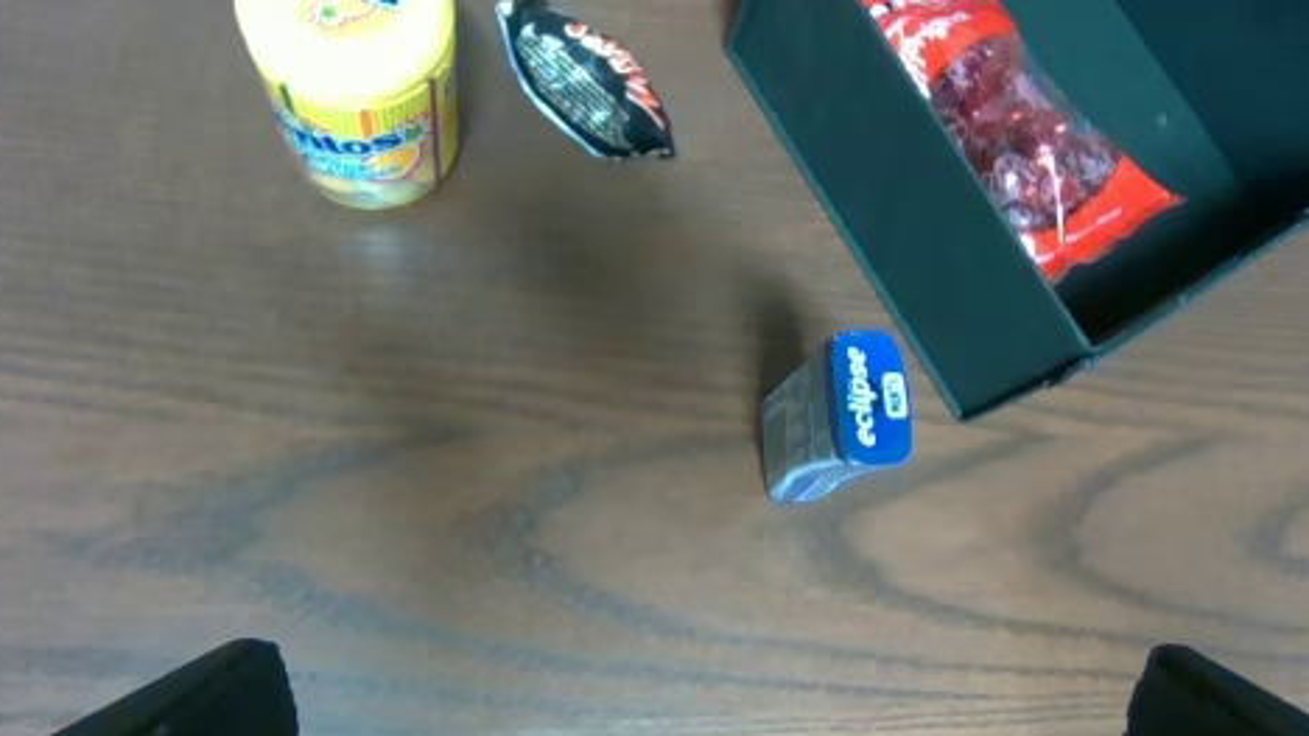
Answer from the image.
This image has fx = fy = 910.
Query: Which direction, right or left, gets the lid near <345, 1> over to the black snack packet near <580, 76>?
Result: right
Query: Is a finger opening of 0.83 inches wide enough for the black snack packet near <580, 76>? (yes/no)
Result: no
